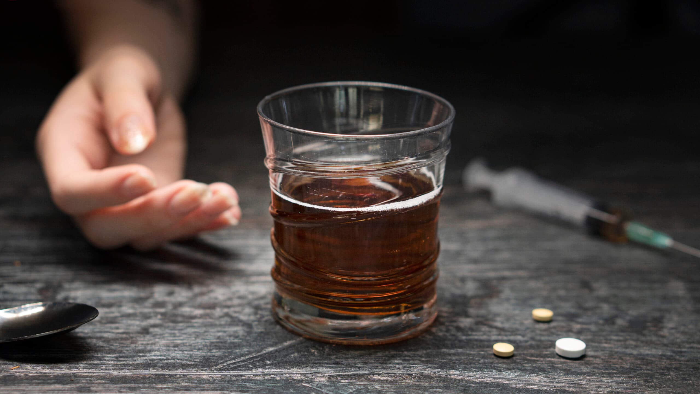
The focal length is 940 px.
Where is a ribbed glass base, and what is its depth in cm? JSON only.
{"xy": [350, 322], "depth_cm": 37.8}
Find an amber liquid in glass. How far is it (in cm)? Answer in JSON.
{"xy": [357, 243], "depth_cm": 36.7}
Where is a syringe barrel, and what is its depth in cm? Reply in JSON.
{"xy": [528, 193], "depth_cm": 53.1}
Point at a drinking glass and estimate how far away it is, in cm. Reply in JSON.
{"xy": [354, 207], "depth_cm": 36.1}
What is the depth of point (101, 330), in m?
0.388
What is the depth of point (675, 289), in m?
0.435
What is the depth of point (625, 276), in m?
0.451
